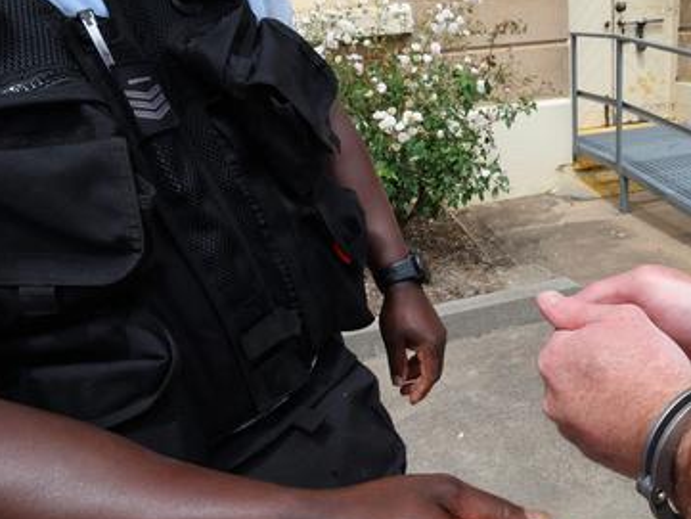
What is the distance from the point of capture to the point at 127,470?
2.46 feet

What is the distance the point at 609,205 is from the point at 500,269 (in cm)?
175

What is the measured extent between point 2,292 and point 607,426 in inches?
34.8

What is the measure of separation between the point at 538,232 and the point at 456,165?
1120 millimetres

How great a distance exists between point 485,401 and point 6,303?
2307mm

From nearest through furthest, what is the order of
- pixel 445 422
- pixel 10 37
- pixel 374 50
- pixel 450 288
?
1. pixel 10 37
2. pixel 445 422
3. pixel 450 288
4. pixel 374 50

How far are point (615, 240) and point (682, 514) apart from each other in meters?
4.07

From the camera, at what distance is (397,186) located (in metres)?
4.19

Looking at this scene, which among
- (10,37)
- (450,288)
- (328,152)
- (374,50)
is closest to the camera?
(10,37)

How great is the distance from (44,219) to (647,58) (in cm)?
705

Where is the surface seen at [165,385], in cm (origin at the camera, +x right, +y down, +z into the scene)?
(-25, 18, 96)

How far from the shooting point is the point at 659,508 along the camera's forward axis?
879 mm

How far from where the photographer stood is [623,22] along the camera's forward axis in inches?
255

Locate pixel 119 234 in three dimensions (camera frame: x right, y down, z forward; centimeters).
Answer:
(-29, -3, 93)

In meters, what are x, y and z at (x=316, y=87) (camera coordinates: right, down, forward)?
(-0.05, -0.33, 1.31)

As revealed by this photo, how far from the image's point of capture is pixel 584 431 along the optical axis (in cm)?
105

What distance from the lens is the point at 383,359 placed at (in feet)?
10.6

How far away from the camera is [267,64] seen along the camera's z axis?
3.81ft

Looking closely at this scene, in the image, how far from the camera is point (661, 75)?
674 centimetres

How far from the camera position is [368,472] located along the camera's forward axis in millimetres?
1239

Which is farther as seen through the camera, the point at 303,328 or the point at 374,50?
the point at 374,50

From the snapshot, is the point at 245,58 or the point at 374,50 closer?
the point at 245,58

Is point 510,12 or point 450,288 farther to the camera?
point 510,12
